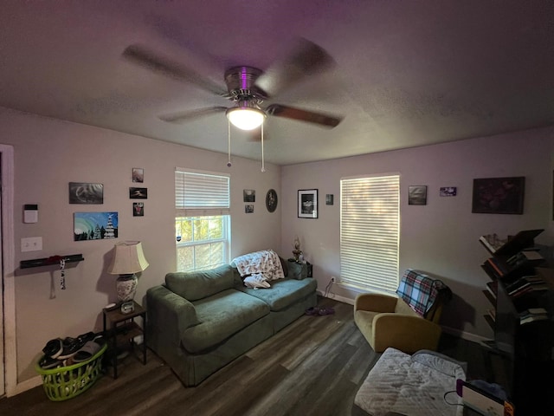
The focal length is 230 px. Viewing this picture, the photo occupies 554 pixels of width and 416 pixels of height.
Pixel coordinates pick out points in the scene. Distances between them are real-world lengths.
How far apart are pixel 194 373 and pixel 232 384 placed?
0.37 metres

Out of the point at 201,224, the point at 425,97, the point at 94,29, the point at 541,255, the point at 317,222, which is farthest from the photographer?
the point at 317,222

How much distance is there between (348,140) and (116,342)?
10.9 feet

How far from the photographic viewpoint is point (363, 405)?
5.23 ft

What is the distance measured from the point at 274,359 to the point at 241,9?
9.51 feet

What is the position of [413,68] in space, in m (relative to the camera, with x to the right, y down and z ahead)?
(0.78, -0.80, 1.29)

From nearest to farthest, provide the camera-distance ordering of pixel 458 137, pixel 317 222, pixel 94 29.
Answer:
1. pixel 94 29
2. pixel 458 137
3. pixel 317 222

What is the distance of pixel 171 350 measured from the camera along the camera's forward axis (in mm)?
2270

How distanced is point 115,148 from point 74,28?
1748 millimetres

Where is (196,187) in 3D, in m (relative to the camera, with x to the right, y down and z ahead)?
(-1.16, -0.29, 3.29)

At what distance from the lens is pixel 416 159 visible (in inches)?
124

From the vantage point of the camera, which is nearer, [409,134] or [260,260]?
[409,134]

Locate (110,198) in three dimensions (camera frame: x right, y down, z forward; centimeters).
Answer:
(-182, -11, 248)

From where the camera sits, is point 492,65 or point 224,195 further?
point 224,195

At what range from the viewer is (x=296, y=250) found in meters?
4.23

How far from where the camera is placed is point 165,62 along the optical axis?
1.25m

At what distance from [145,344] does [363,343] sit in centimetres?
246

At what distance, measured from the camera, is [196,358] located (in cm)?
210

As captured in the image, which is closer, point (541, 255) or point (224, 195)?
point (541, 255)

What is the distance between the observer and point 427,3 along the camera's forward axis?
88 cm

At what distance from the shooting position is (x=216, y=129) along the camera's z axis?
2389 millimetres

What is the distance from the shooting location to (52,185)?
213 centimetres

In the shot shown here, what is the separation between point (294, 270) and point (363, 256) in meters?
1.14
